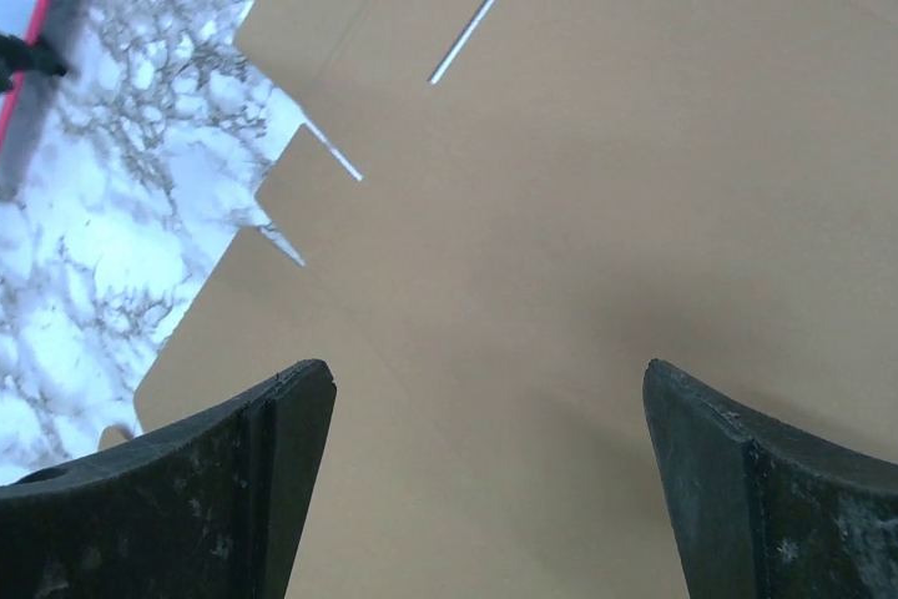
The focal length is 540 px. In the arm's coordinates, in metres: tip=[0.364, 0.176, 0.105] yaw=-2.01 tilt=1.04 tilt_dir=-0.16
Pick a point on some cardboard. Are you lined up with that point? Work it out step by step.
Cardboard: at (701, 184)
Where the gripper would land if lowered straight down: (584, 365)
Offset right in the picture ≈ 0.051 m
Offset up in the picture ≈ 0.071 m
Picture right, in the arm's axes = (cos(yaw), sin(yaw)) = (cos(-2.01), sin(-2.01)) = (-0.425, -0.905)
Picture up, in the arm's axes = (-sin(yaw), cos(yaw)) = (0.905, -0.425)
Move = offset right × picture right + offset up × picture up = 0.051 × (-0.425, -0.905) + 0.071 × (0.905, -0.425) = (0.043, -0.076) m
New position = tip + move = (0.364, 0.176) + (0.043, -0.076) = (0.407, 0.100) m
Length of the move = √(0.043² + (-0.076)²) = 0.087 m
Lined up (within 0.02 m)? 0.087 ≥ 0.02, so no
